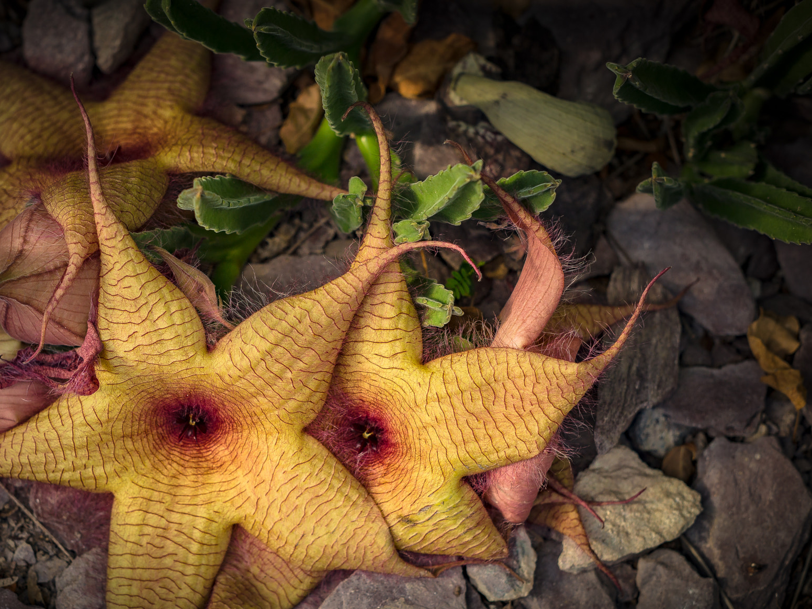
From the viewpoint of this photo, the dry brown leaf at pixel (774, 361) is 14 inches away.
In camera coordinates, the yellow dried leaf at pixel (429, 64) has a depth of 14 inches.
